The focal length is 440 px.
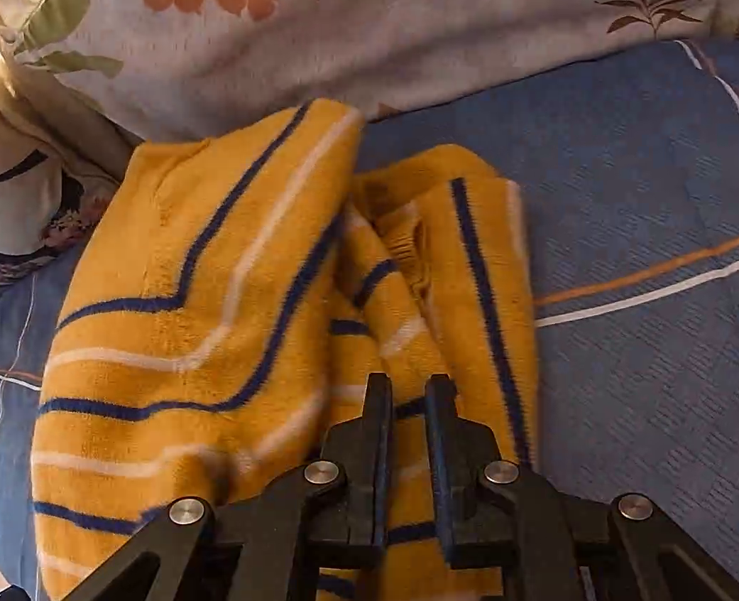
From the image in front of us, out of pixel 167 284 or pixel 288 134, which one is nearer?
pixel 167 284

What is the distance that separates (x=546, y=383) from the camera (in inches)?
5.52

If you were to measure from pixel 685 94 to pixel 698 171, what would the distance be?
2.04 inches

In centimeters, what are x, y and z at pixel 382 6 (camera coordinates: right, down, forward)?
(0.4, -14.3, 17.9)

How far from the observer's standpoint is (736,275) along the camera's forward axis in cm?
11.5

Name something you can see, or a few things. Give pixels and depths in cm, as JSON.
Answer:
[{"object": "garment", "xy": [240, 323], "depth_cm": 13.8}]

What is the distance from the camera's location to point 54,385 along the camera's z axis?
147mm

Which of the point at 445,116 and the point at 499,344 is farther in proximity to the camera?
the point at 445,116

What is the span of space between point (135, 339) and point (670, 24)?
326 millimetres

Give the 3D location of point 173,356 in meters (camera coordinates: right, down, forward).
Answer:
(-0.067, 0.020, 0.138)

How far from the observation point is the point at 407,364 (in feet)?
0.44

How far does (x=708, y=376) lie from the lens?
11.0 centimetres

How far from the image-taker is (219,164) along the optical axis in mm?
179

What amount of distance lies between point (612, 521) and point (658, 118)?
0.595ft

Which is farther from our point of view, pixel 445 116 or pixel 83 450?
pixel 445 116

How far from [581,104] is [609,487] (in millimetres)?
178

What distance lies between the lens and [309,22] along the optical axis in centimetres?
18.8

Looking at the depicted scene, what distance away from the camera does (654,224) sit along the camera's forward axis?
0.14 meters
